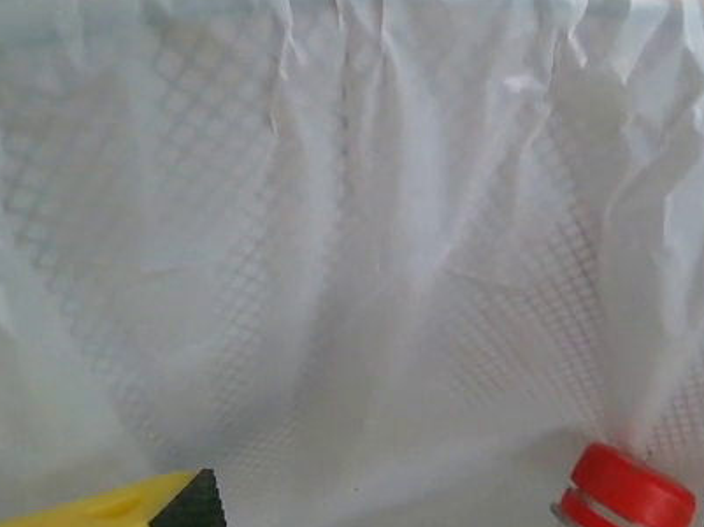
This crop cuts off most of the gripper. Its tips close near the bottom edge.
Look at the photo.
[request] Looking at this frame, how far are the fingertips from the white bag at (416, 180)? Answer in cm.
[reply] 4.6 centimeters
[request] Relative to my gripper, is the red-capped bottle at (625, 503) on the left or the right?
[reply] Right
[request] Give the along-axis distance from the fingertip plane to the red-capped bottle at (625, 503). Answer in cm.
[reply] 5.2 centimeters
